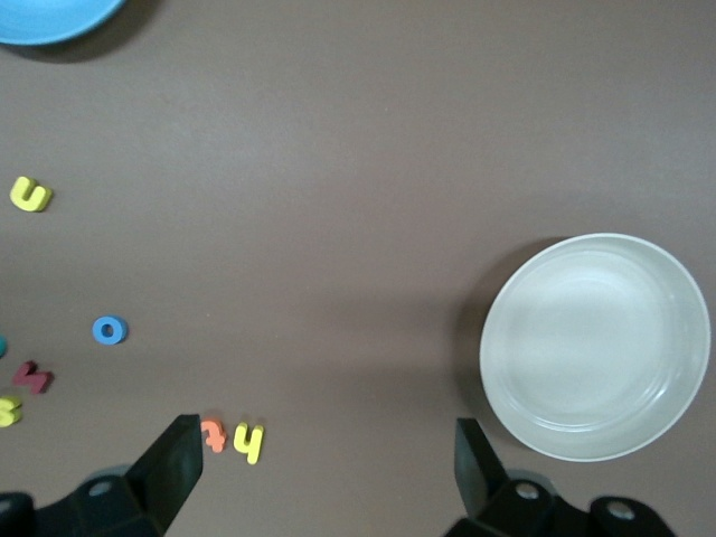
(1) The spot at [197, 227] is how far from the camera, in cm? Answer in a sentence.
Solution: The distance from the camera to the spot at [197, 227] is 36.2 centimeters.
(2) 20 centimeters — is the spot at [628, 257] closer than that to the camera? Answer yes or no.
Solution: no
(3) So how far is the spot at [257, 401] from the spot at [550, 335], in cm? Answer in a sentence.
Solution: The vector from the spot at [257, 401] to the spot at [550, 335] has a length of 26.5 centimeters.
